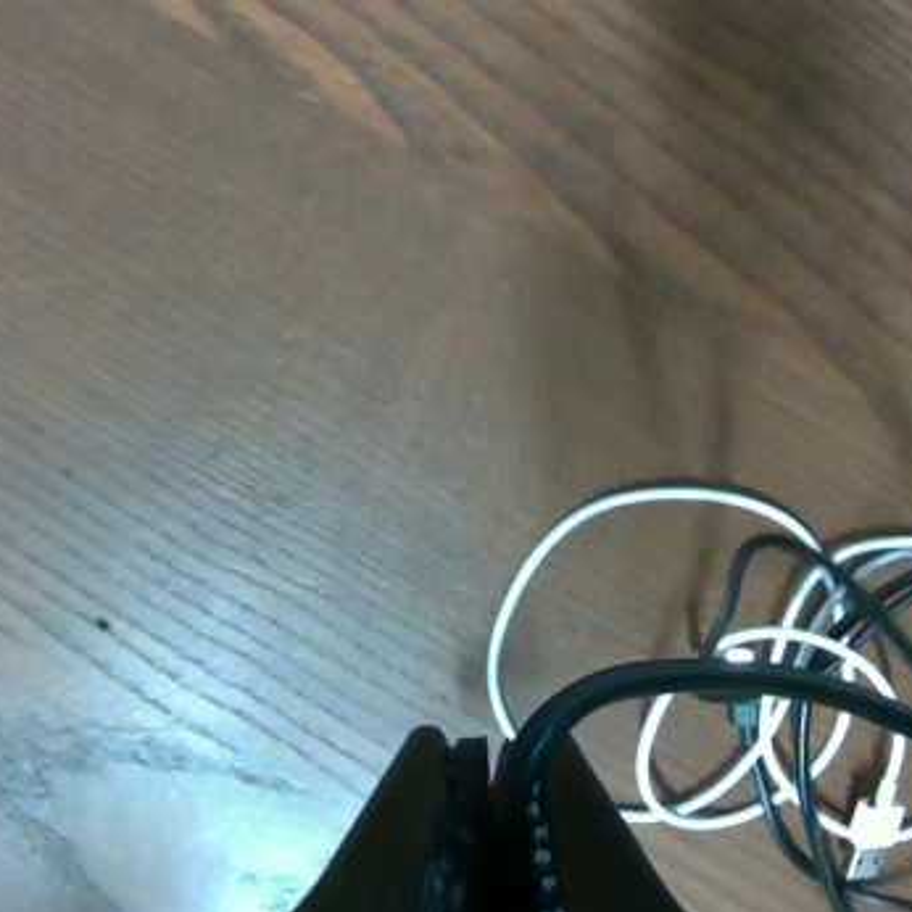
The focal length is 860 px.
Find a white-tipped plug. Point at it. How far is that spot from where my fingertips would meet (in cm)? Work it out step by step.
Where the fingertips would meet: at (485, 779), depth ≈ 9.5 cm
White-tipped plug: at (876, 818), depth ≈ 26.6 cm
Forward = object depth − fingertip depth = 26.6 − 9.5 = 17.1 cm
Right of the fingertips ≈ 12.1 cm
Down from the fingertips ≈ 7.3 cm
Distance = √(forward² + right² + down²) = √(17.1² + 12.1² + 7.3²) = 22.2 cm
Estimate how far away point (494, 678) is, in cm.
25.6
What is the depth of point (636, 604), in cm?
25.9
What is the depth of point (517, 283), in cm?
25.2
